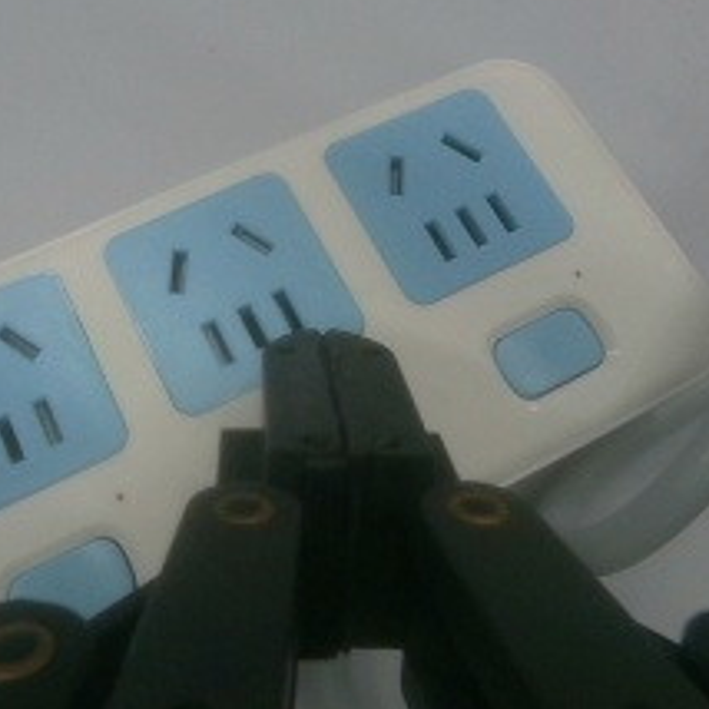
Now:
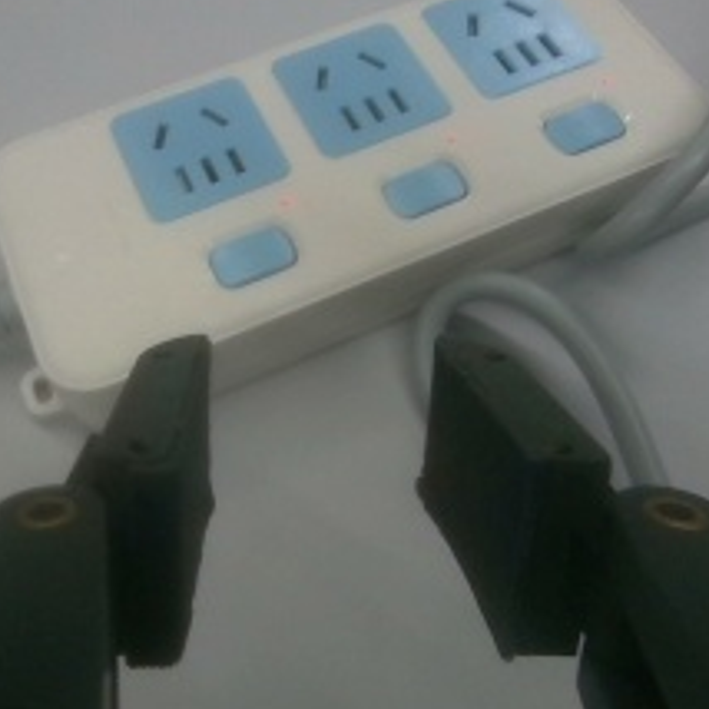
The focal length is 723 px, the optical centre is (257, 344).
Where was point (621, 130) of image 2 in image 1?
[600, 356]
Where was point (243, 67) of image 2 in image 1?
[63, 252]
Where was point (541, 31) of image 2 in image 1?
[491, 186]
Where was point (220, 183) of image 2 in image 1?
[24, 464]
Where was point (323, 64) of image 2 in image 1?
[180, 245]
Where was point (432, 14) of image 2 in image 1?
[339, 158]
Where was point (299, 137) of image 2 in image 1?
[143, 377]
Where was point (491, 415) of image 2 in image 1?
on the gripper
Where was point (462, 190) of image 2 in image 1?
hidden
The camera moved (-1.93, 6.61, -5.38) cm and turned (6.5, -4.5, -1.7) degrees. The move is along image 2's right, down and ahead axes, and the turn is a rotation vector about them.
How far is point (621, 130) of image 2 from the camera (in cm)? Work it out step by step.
Same point in image 1: (600, 356)
Lens distortion: small
With the camera's turn undone = (600, 356) rotated by (-6.5, 4.5, 1.7) degrees = (674, 452)
Shift in y = 452 - 130 = 322 px
Pixels from centre = 452 - 344 = 108 px
Depth = (focal length * move down - pixels from centre * move ahead) / shift = (723 * 6.61 - 108 * (-5.38)) / 322 = (4779.03 - (-581.04)) / 322 = 5360.07 / 322 = 16.6 cm
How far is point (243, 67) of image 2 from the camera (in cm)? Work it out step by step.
Same point in image 1: (63, 252)
Lens distortion: small
With the camera's turn undone = (63, 252) rotated by (-6.5, 4.5, 1.7) degrees = (126, 331)
Shift in y = 331 - 67 = 264 px
Pixels from centre = 331 - 344 = -13 px
Depth = (focal length * move down - pixels from centre * move ahead) / shift = (723 * 6.61 - (-13) * (-5.38)) / 264 = (4779.03 - 69.94) / 264 = 4709.09 / 264 = 17.8 cm
